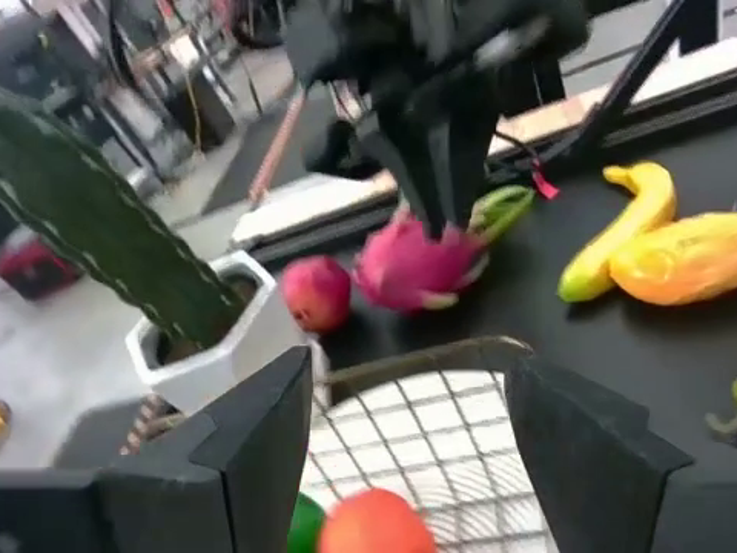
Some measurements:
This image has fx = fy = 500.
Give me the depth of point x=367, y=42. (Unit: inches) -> 10.1
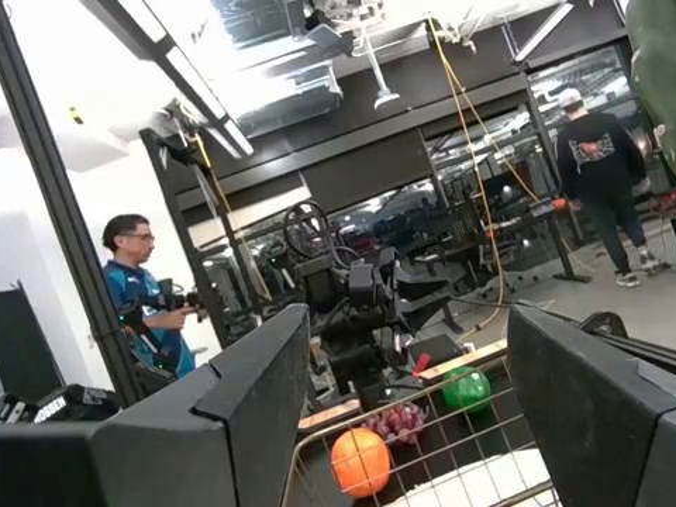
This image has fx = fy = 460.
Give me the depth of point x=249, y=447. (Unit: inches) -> 2.7
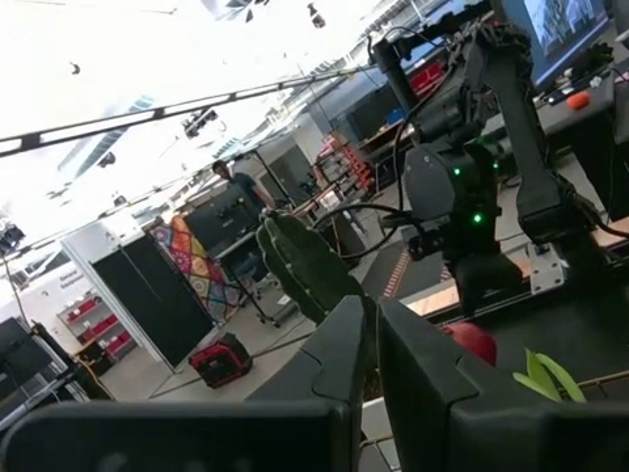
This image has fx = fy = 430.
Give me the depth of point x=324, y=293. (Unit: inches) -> 16.5
